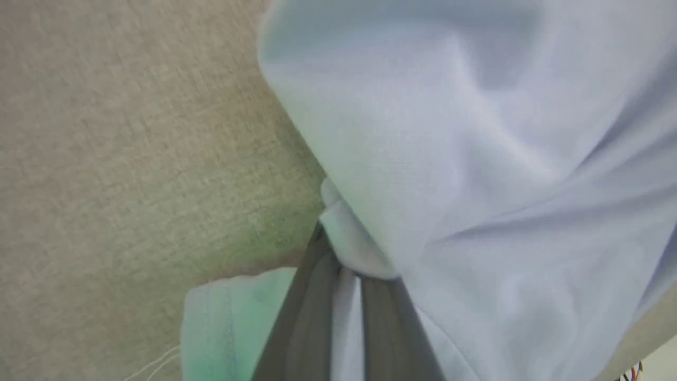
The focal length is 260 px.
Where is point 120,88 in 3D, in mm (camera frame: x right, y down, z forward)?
(-73, -32, 86)

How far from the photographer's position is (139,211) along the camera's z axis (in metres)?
0.09

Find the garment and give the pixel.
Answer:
(475, 132)

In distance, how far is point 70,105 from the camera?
8.4 centimetres

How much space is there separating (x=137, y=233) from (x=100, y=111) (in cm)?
4.3

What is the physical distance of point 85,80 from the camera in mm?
84

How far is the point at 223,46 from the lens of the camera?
0.295 ft

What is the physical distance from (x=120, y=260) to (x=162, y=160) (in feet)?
0.13

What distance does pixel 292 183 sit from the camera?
3.82 inches

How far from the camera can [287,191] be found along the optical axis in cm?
9.7

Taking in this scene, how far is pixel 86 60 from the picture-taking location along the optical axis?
84 mm

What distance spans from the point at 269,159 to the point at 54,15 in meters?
0.09

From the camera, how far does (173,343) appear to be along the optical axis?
0.312 ft

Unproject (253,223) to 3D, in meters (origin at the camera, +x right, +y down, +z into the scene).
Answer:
(-0.031, 0.015, 0.096)

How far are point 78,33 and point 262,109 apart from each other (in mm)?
66
